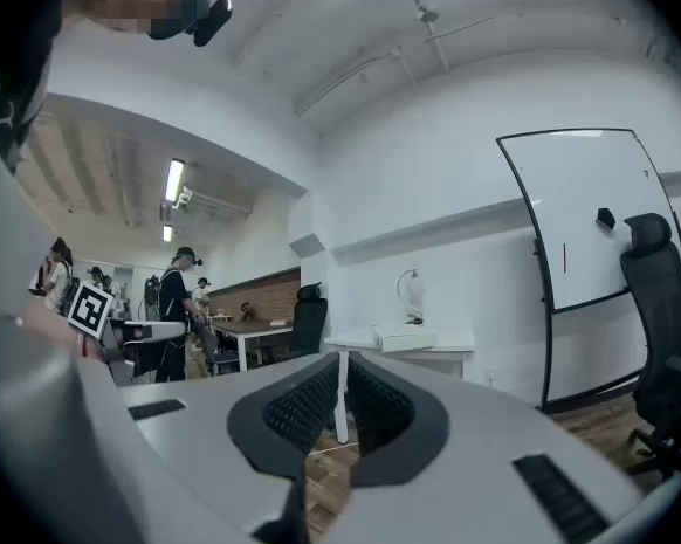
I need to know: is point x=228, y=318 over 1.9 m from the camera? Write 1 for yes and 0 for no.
1
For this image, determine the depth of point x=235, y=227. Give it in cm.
Close to 387.1 cm.
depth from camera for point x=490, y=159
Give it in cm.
I'd say 86.4 cm.
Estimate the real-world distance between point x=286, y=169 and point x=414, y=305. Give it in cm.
Somewhere around 174.4 cm.
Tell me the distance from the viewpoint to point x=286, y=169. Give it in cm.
Point x=286, y=169 sits about 157.8 cm away.
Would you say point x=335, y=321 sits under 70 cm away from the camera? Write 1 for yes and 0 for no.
0
